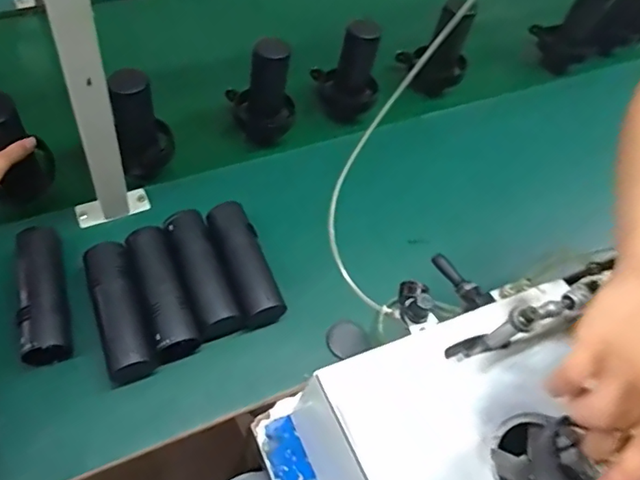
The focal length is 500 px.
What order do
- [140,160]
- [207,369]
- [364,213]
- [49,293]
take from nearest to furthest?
[49,293]
[207,369]
[140,160]
[364,213]

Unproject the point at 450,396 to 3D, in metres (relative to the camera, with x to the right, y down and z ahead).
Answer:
(0.117, 0.145, 0.500)

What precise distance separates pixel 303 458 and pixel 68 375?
0.947 ft

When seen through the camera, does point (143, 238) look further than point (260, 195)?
No

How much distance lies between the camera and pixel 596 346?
0.418 meters

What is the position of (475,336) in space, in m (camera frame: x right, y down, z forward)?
(0.150, 0.094, 0.534)

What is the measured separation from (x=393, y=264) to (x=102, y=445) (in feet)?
1.734

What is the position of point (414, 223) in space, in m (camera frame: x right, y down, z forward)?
(0.156, -0.029, 0.897)

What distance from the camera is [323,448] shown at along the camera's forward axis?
0.600m

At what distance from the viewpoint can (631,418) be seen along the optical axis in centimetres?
41.8

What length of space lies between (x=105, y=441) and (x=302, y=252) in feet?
1.258

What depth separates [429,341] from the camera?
52.2 cm

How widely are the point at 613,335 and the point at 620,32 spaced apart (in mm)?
979

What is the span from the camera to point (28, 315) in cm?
53.6

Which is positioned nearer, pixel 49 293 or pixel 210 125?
pixel 49 293

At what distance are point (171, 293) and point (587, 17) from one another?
0.945 meters

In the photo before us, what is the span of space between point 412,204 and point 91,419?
0.605 meters

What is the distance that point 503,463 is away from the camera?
49.8 cm

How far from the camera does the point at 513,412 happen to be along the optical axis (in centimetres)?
49.6

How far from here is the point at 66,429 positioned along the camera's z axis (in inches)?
21.84

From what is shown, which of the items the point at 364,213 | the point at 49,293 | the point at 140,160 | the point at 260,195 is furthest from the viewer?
the point at 364,213

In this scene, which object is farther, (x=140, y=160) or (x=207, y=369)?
(x=140, y=160)

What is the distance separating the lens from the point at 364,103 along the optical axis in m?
0.882
